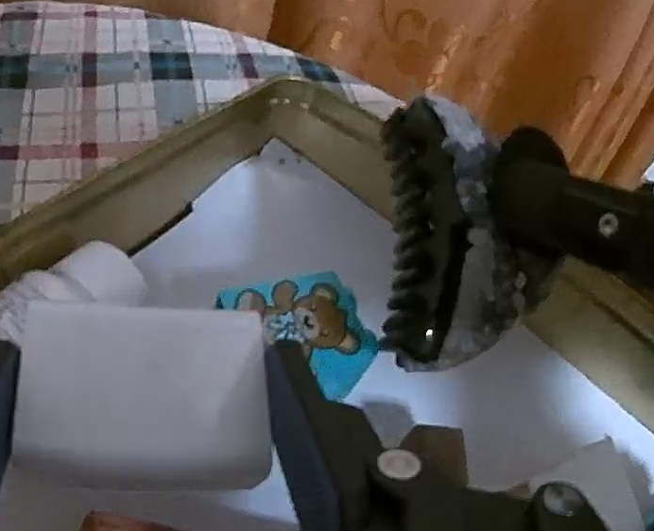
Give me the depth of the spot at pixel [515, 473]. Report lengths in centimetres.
That's 19 cm.
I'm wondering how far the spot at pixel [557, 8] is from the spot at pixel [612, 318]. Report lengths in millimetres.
The distance is about 481 mm.
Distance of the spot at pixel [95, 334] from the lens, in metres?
It's roughly 0.11 m from the lens.
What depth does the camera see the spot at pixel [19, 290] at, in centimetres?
Approximately 13 cm.
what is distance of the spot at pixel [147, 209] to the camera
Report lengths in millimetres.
191 mm, roughly.
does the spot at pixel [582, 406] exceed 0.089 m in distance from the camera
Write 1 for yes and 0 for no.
1
